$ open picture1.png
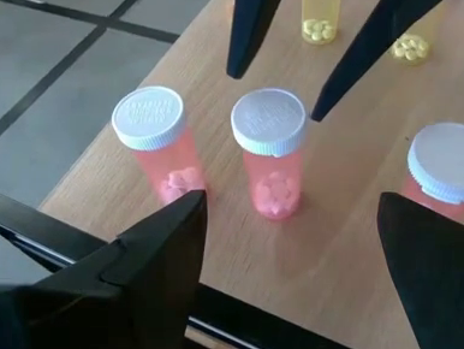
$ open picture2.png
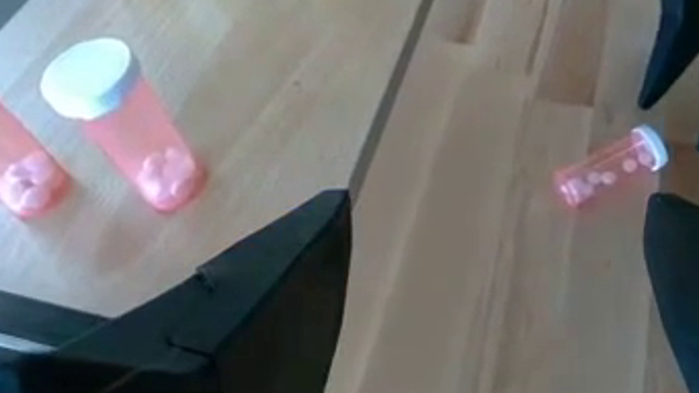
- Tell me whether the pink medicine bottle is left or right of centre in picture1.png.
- left
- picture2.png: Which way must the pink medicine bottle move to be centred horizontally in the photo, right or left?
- left
